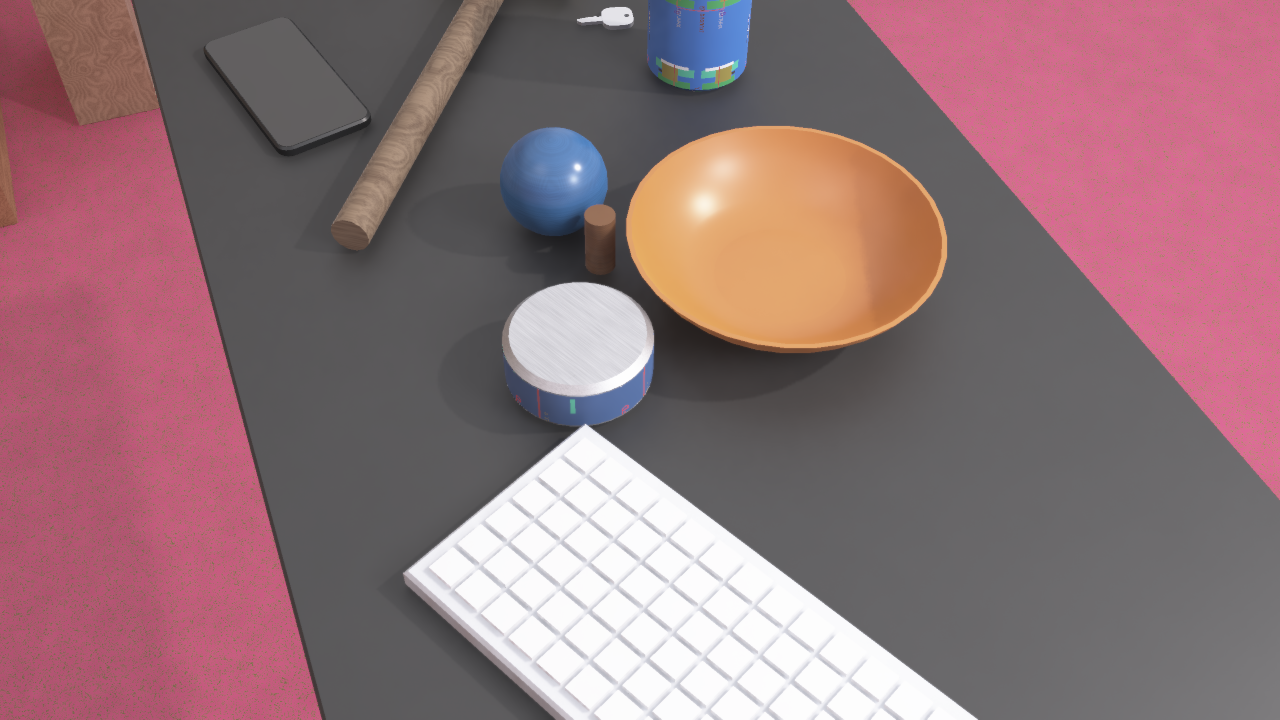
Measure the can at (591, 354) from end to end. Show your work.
Actual span: about 8.2 cm
Opposite edges: (503, 354), (653, 354)
Span in pixels = 653 - 503 = 150 px
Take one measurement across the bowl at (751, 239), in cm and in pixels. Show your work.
Actual span: about 18.8 cm
Opposite edges: (627, 239), (946, 239)
Span in pixels = 946 - 627 = 319 px
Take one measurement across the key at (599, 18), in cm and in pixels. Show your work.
Actual span: about 3.9 cm
Opposite edges: (581, 18), (633, 18)
Span in pixels = 633 - 581 = 52 px
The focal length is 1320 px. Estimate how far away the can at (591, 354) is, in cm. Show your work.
Distance from the camera = focal length * actual span / span in pixels = 1320 * 8.2 / 150 = 72.2 cm
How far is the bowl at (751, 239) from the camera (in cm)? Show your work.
Distance from the camera = focal length * actual span / span in pixels = 1320 * 18.8 / 319 = 77.8 cm
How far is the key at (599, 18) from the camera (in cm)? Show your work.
Distance from the camera = focal length * actual span / span in pixels = 1320 * 3.9 / 52 = 99.0 cm
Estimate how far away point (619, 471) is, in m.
0.695
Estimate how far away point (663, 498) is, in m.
0.684
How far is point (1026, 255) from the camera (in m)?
0.829
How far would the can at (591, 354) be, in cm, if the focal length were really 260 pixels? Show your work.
Distance from the camera = focal length * actual span / span in pixels = 260 * 8.2 / 150 = 14.2 cm
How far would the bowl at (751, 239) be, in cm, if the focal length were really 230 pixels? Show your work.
Distance from the camera = focal length * actual span / span in pixels = 230 * 18.8 / 319 = 13.6 cm
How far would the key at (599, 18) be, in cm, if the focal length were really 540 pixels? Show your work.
Distance from the camera = focal length * actual span / span in pixels = 540 * 3.9 / 52 = 40.5 cm
